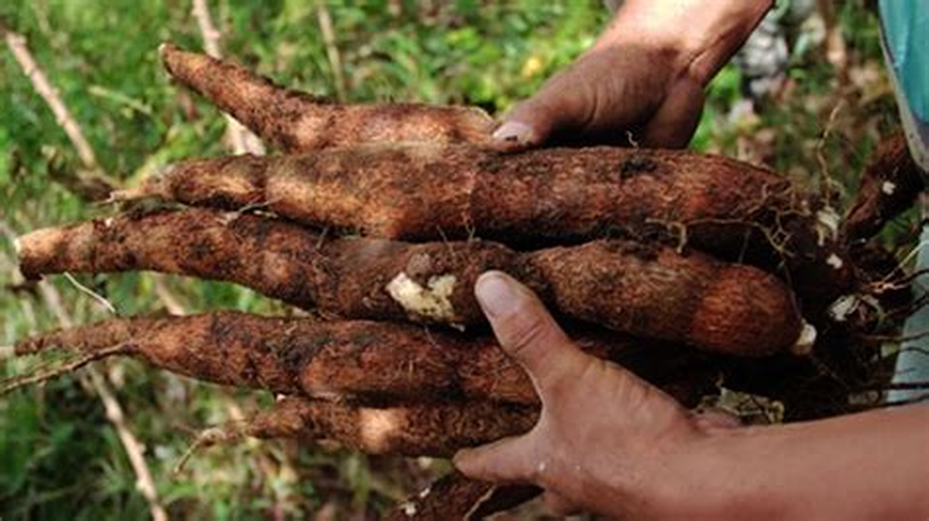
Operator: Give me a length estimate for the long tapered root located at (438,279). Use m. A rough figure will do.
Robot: Approximately 0.37 meters.
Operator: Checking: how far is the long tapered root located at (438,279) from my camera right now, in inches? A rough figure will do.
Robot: 36 inches.
